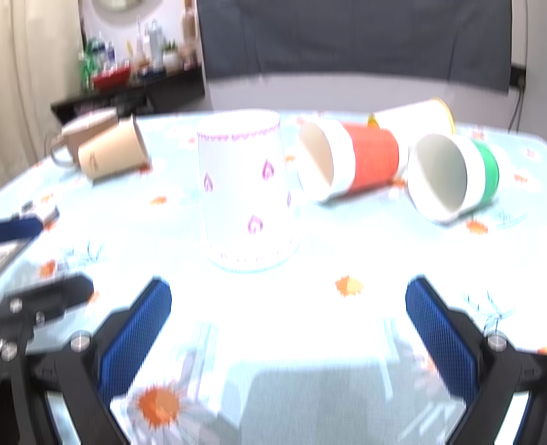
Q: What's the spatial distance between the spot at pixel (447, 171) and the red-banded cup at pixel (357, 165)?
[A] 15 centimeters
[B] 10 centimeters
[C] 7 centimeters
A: [B]
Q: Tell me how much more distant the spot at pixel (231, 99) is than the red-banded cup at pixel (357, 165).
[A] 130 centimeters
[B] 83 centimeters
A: [B]
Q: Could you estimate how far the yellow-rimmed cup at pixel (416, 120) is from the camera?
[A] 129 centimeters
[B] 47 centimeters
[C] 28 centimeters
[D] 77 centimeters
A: [C]
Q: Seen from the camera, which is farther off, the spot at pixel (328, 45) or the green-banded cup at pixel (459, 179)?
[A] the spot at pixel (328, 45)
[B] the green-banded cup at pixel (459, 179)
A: [A]
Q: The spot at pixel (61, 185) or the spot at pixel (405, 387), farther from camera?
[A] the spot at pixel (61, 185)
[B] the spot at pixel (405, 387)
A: [A]
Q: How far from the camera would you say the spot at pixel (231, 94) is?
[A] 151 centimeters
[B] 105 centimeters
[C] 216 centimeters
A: [B]
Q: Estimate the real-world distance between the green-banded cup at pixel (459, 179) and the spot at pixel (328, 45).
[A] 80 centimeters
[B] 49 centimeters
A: [A]
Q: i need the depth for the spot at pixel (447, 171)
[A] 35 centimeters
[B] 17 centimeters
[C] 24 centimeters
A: [C]
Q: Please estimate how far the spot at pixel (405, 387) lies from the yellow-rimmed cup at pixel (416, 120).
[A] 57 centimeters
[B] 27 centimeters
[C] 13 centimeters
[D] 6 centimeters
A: [B]
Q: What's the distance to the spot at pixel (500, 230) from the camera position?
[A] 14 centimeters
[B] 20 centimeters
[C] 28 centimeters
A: [B]
